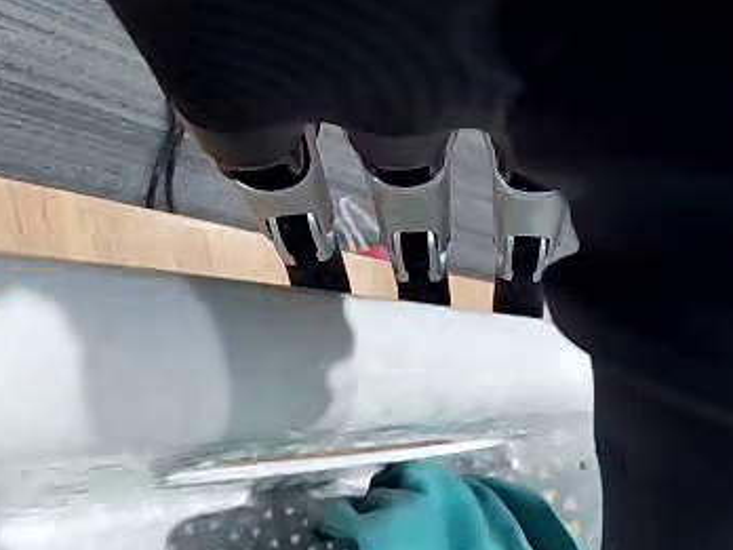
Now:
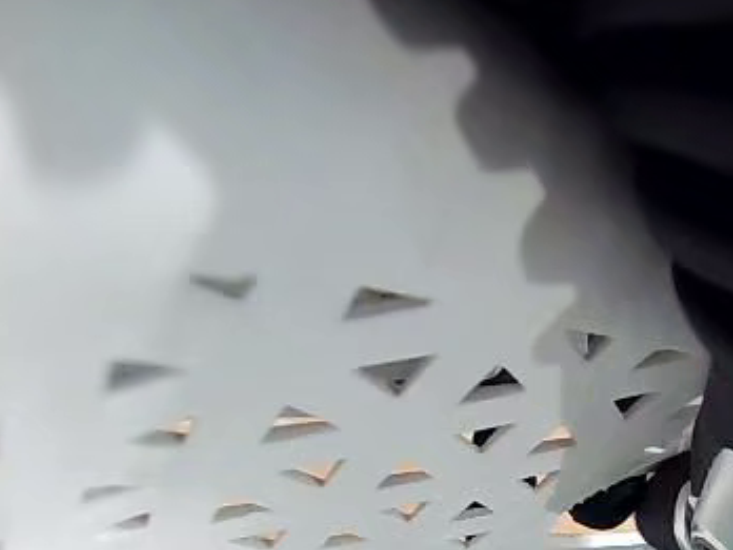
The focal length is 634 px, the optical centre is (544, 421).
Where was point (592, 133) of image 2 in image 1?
moved
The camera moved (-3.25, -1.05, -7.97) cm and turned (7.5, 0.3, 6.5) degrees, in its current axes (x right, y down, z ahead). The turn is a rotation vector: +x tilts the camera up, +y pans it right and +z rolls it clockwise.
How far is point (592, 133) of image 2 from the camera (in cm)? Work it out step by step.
Same point in image 1: it moved, so can't triangulate
Depth by eye ≈ 5.2 cm
